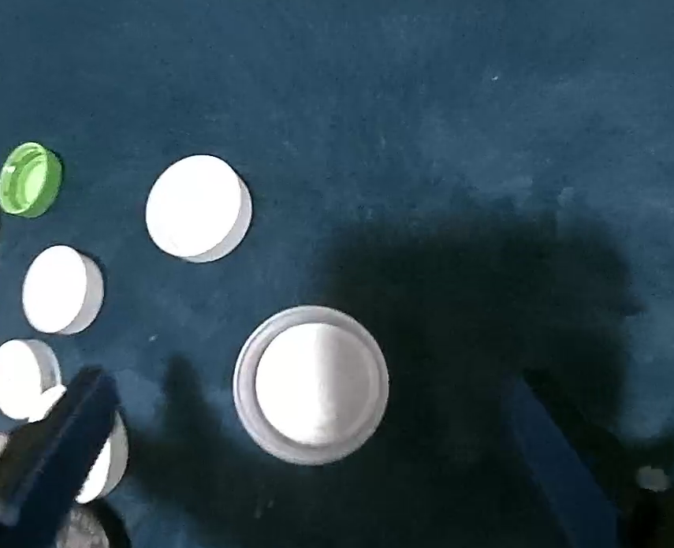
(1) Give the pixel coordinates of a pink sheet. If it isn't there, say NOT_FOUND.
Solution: NOT_FOUND
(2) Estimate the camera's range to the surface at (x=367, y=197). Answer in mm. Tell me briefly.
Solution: 144 mm from the camera.
